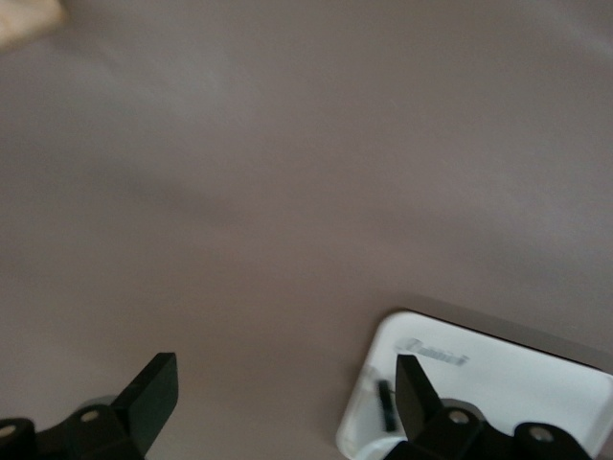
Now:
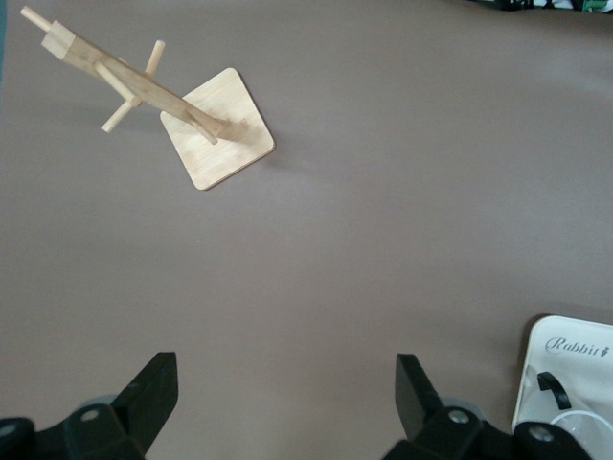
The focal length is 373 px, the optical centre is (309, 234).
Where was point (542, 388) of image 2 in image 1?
[380, 397]
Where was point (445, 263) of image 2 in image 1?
[289, 226]
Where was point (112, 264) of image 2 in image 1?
out of view
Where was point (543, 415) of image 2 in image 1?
[367, 432]
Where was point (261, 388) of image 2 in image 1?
[40, 356]
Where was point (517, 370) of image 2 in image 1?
[357, 370]
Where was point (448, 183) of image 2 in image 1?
[307, 115]
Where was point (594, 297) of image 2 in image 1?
[464, 295]
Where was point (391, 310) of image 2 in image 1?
[211, 279]
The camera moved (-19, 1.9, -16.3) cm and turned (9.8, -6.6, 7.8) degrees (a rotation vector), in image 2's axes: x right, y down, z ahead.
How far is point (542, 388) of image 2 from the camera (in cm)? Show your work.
Match in image 1: (380, 397)
Lens distortion: small
With the camera's turn undone = (380, 397) rotated by (-9.8, 6.6, -7.8) degrees = (464, 471)
Parallax in y = 471 - 388 = 83 px
Pixels from centre = 471 - 234 = 237 px
Depth = (focal length × move down - pixels from centre × move ahead) / parallax = (373 × 1.9 - 237 × (-16.3)) / 83 = (708.7 - (-3863.1)) / 83 = 4571.8 / 83 = 55.1 cm
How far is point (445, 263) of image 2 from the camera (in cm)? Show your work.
Match in image 1: (289, 226)
Lens distortion: small
With the camera's turn undone = (289, 226) rotated by (-9.8, 6.6, -7.8) degrees = (335, 290)
Parallax in x = 335 - 445 = -110 px
Pixels from centre = 335 - 309 = 26 px
Depth = (focal length × move right - pixels from centre × move ahead) / parallax = (373 × (-19) - 26 × (-16.3)) / (-110) = (-7087 - (-423.8)) / (-110) = -6663.2 / (-110) = 60.6 cm
